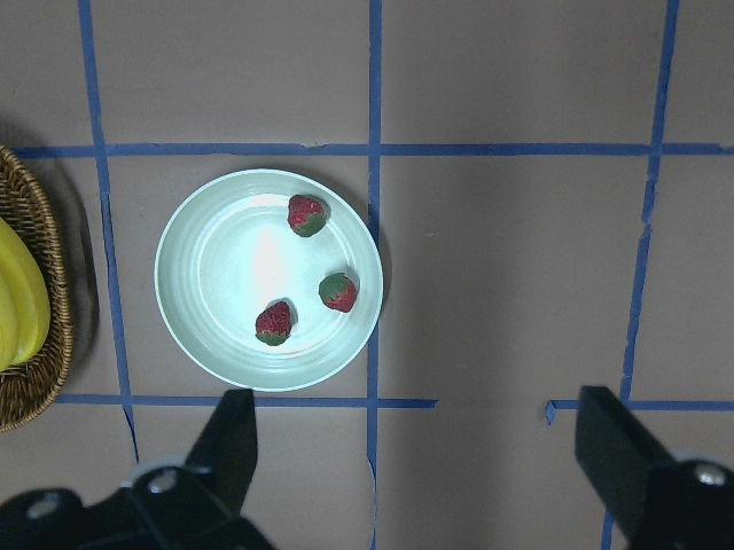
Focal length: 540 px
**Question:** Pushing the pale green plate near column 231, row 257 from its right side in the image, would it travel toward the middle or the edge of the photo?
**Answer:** the edge

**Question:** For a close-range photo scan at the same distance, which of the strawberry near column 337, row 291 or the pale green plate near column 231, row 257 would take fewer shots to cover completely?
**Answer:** the strawberry

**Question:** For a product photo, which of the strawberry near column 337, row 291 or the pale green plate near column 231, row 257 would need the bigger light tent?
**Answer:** the pale green plate

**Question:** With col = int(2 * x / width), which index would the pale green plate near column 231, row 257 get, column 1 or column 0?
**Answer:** column 0

